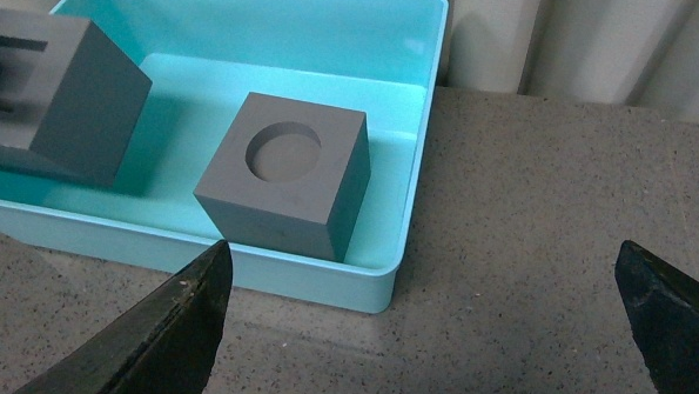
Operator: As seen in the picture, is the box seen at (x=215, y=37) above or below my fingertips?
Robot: Above.
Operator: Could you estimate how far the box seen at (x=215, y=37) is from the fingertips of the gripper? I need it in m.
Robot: About 0.413 m.
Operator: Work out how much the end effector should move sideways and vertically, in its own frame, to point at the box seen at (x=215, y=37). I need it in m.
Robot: Left: 0.167 m and down: 0.065 m.
